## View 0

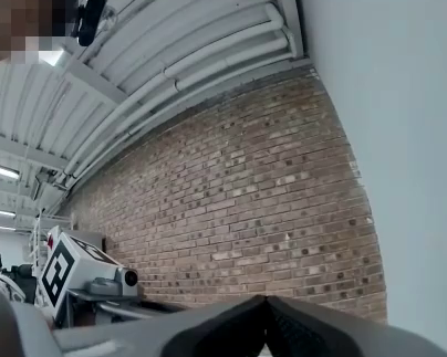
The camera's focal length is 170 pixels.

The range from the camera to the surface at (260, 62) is one hundred twenty-eight centimetres.
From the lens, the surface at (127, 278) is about sixteen centimetres away.
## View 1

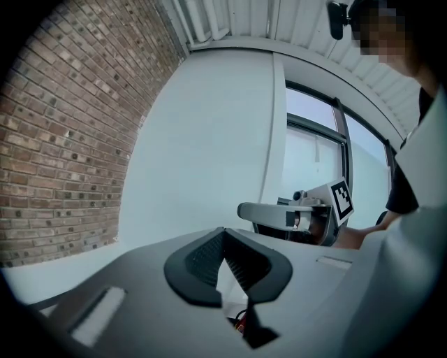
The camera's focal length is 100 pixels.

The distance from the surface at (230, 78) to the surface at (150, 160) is ninety-three centimetres.
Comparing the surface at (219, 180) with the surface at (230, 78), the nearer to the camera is the surface at (219, 180).
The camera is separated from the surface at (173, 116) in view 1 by seventy-one centimetres.
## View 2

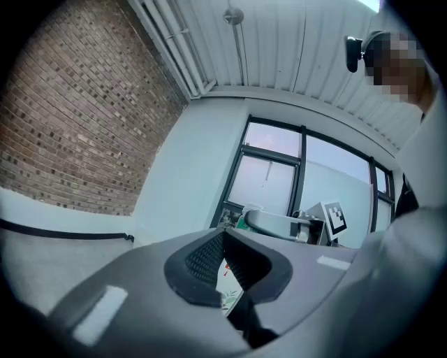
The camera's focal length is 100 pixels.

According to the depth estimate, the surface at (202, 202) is one hundred eleven centimetres from the camera.
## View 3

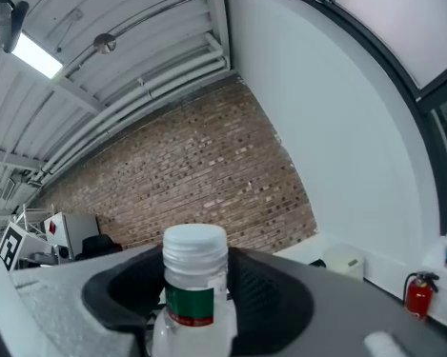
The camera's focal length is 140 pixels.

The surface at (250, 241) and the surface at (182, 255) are one hundred fifty-three centimetres apart.
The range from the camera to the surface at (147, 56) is one hundred twenty-one centimetres.
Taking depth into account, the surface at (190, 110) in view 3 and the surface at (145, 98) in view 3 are fifty-seven centimetres apart.
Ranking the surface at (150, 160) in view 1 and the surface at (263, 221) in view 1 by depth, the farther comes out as the surface at (150, 160) in view 1.
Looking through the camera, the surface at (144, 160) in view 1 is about sixty-nine centimetres away.
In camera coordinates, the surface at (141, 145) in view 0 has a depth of one hundred ninety-three centimetres.
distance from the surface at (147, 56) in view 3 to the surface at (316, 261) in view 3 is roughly two hundred ninety-eight centimetres
